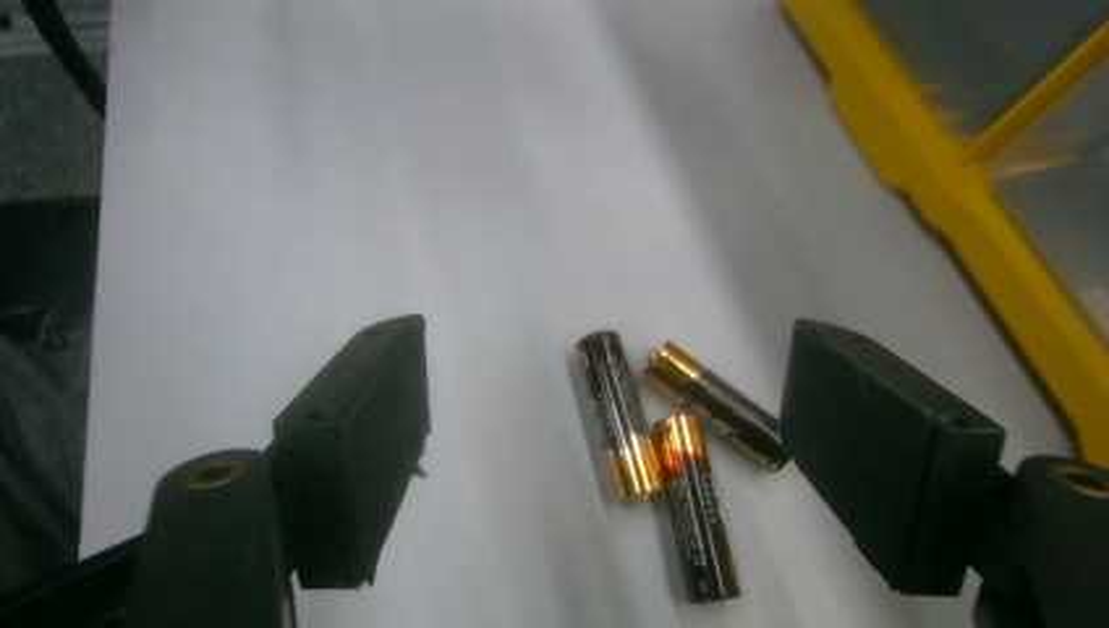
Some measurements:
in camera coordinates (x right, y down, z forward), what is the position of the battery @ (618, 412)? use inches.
(0.7, 1.1, 6.3)
